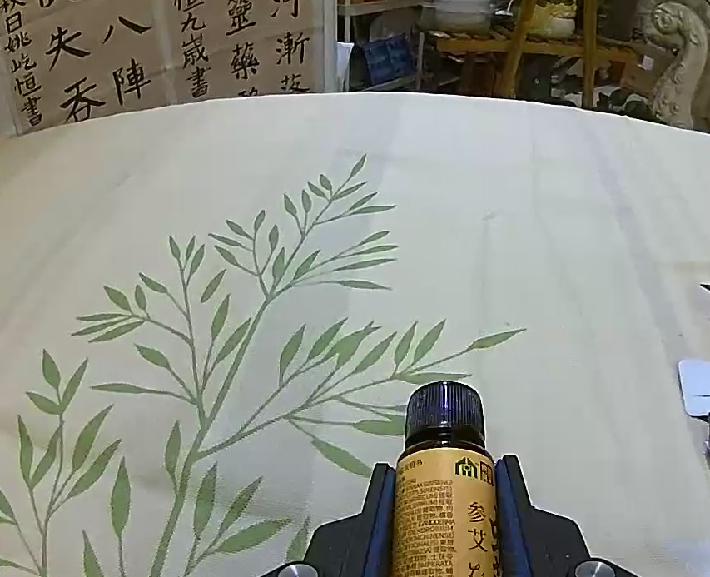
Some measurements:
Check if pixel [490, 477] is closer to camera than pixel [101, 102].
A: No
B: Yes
B

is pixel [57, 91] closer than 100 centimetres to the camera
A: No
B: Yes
B

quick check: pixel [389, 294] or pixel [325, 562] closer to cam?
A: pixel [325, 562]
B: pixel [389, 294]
A

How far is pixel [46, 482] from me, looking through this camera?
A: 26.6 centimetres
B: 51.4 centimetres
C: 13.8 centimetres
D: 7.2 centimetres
C

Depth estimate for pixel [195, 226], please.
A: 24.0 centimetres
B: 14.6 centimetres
A

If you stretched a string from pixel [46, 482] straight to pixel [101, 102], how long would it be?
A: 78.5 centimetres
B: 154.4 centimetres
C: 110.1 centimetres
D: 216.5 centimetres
A

